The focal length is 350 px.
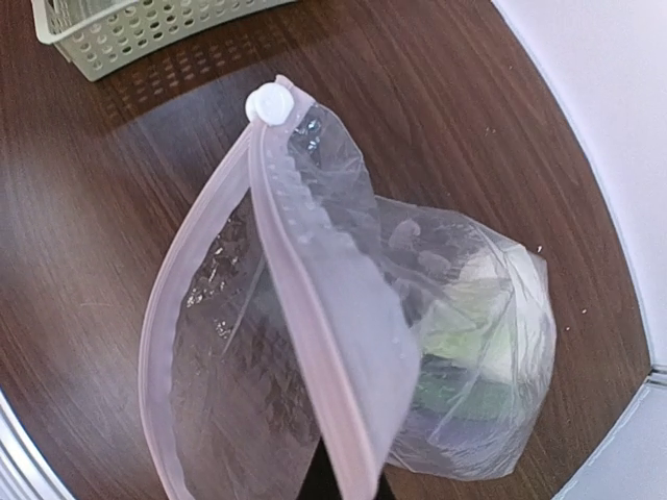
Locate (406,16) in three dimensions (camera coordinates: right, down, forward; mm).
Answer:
(75, -255, 328)

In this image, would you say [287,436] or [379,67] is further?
[379,67]

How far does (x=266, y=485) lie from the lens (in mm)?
256

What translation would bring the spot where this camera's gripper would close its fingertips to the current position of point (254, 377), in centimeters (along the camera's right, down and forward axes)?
(-6.8, 4.8, 17.1)

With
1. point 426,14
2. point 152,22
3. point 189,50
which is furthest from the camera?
point 426,14

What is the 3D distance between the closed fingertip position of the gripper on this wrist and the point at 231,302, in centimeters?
19.1

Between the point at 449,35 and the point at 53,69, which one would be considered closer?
the point at 53,69

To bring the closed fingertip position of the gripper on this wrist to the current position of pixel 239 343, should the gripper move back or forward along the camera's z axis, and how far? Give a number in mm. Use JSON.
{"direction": "forward", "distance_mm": 170}

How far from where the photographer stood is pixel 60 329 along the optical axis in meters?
0.23

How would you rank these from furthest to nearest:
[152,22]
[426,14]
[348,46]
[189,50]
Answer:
[426,14], [348,46], [189,50], [152,22]

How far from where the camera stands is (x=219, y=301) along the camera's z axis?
0.26 metres

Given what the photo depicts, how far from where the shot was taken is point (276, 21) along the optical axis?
11.45 inches

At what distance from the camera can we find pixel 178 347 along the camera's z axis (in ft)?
0.82

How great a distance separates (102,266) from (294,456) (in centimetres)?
22.3

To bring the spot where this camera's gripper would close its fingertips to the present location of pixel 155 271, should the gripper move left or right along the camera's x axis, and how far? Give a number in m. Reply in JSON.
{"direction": "left", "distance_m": 0.144}

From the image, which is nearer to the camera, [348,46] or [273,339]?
[273,339]

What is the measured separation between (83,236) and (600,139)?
59.3cm

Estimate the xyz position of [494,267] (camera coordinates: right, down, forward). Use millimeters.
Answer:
(147, 18, 313)

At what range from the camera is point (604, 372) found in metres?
0.37

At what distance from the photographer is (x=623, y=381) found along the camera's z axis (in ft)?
1.24

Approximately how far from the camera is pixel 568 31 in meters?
0.33

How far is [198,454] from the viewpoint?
9.70 inches

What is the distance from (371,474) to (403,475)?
28.6cm

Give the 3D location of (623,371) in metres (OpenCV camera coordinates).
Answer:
(0.418, 0.181, 0.379)

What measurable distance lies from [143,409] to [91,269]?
0.12 metres

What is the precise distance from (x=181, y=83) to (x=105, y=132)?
0.08 meters

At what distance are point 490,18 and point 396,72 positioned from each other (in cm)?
19.0
